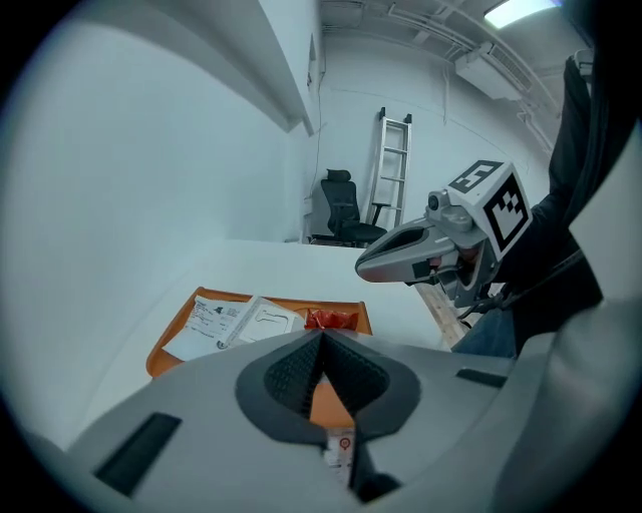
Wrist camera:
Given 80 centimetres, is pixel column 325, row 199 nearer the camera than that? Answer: no
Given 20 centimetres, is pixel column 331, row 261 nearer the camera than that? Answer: no
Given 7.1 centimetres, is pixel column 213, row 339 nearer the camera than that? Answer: no
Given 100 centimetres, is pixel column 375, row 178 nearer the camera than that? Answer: no
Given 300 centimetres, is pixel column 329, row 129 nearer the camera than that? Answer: yes
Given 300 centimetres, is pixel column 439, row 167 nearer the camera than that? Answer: yes
